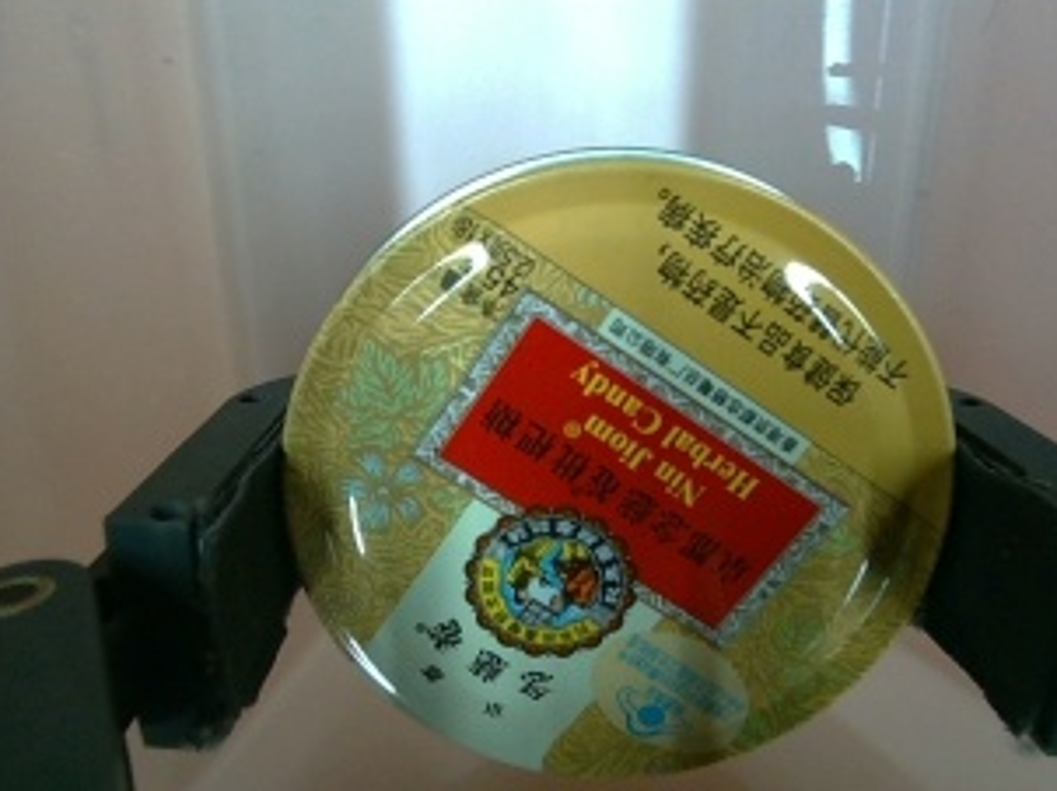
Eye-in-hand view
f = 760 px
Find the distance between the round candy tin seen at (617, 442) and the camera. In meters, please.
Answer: 0.071 meters
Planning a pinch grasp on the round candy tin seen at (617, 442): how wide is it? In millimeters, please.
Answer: 62 millimeters
